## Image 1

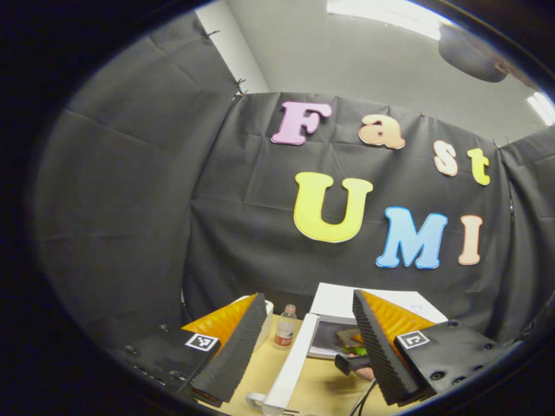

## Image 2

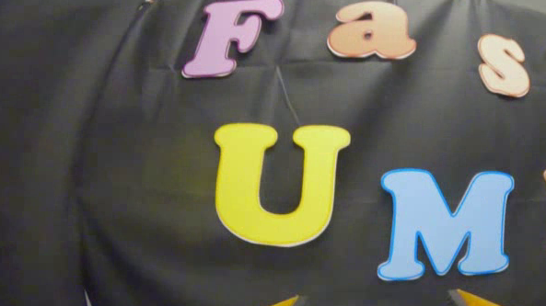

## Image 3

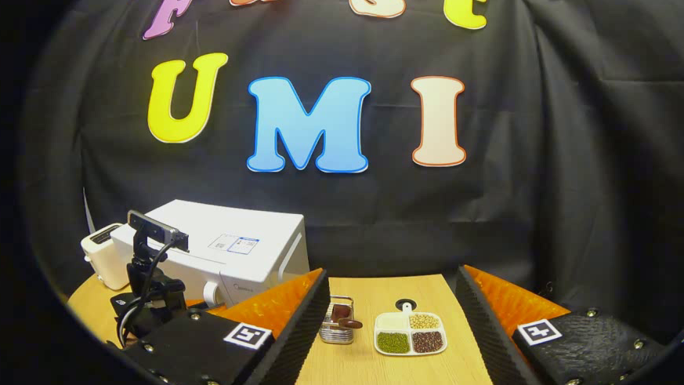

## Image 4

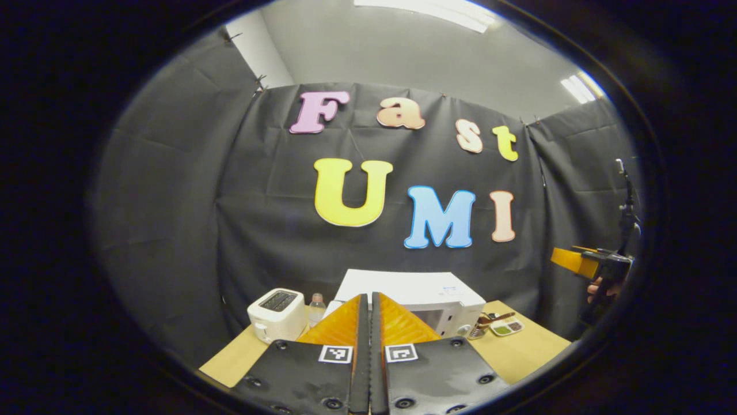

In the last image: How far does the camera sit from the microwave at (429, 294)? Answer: 47.6 cm
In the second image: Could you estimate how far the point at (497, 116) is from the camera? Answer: 63.8 cm
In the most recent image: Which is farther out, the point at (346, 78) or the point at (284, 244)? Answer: The point at (346, 78)
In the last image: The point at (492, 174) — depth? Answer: 86.9 cm
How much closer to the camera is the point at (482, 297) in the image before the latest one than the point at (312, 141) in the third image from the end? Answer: 64.4 cm
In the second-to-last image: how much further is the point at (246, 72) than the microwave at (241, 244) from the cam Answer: 15.0 cm
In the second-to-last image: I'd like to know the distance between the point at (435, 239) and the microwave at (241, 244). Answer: 50.8 cm
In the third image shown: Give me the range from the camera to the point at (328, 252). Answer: 67.7 cm
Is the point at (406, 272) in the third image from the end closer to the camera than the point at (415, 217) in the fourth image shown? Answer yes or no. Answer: Yes
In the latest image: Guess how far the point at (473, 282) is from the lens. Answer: 78.6 cm
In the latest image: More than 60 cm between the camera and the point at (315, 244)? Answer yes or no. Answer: Yes
